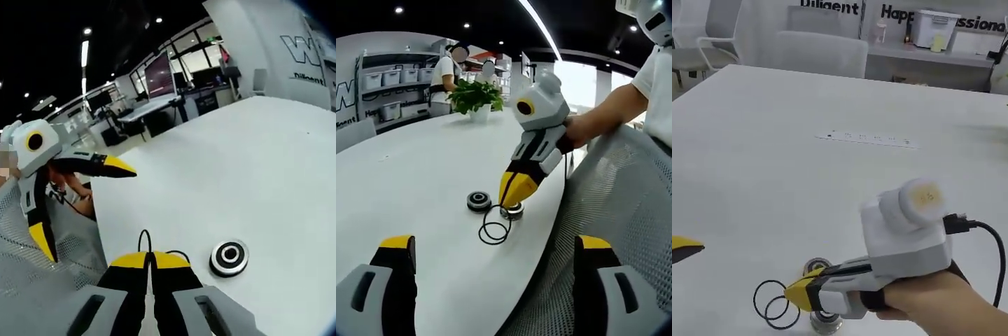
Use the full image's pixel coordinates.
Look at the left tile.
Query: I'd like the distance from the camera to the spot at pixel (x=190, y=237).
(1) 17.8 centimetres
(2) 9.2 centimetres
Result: 1
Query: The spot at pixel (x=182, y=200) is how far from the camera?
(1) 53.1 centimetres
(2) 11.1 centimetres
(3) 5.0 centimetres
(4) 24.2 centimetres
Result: 4
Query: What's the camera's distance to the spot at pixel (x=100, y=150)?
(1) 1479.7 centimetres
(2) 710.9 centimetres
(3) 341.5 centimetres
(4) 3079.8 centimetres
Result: 3
